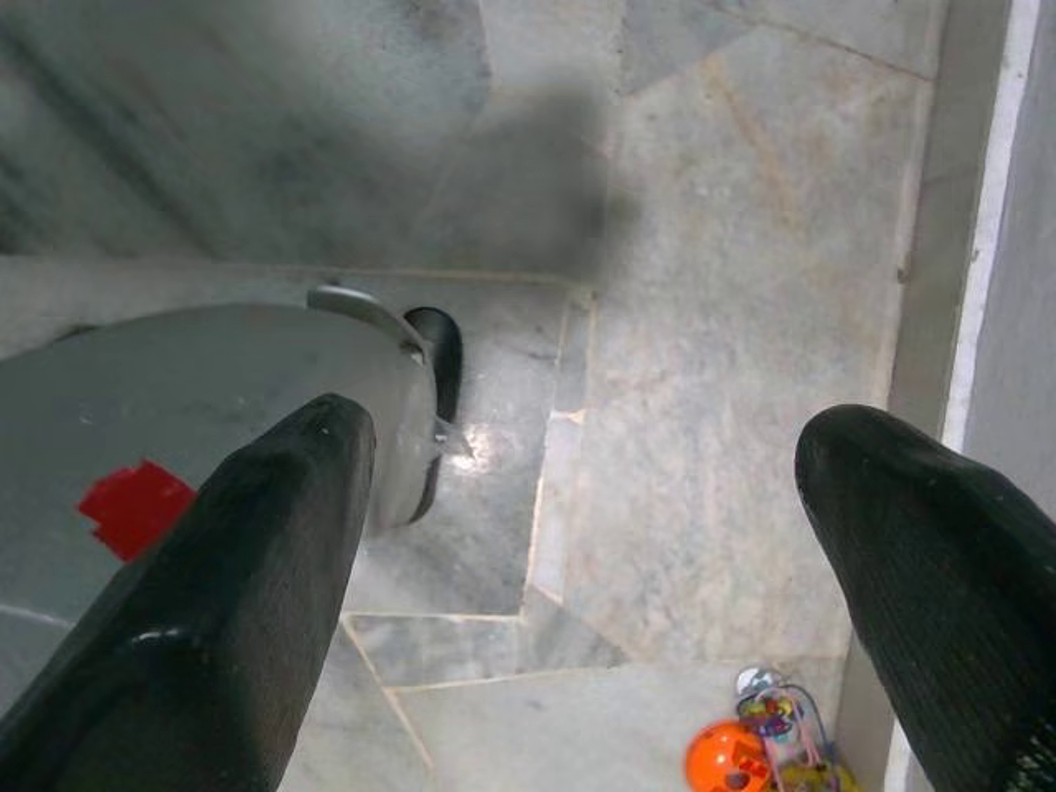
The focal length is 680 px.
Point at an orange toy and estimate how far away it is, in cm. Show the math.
Location: (726, 756)
Edges: (685, 754), (764, 754)
Size in pixels = 764 - 685 = 79 px
Real size: about 7.6 cm
Distance from the camera = focal length * real size / size in pixels = 680 * 7.6 / 79 = 65.4 cm
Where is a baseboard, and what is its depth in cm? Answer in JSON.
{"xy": [972, 246], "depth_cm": 54.8}
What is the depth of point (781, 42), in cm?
60.2
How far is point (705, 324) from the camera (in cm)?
62.5
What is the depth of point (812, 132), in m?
0.61
